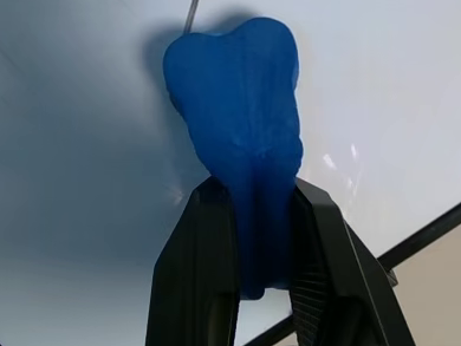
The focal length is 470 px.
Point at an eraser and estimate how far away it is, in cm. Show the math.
Location: (234, 122)
Opposite edges: (223, 33), (283, 282)
Span in the image = √((283 − 223)² + (282 − 33)²) = 256 px
Physical span ≈ 7.0 cm
Distance from the camera = focal length × physical span / span in the image = 470 × 7.0 / 256 = 12.9 cm
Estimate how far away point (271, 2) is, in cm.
15.8
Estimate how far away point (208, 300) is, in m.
0.083
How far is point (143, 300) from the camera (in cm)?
17.8
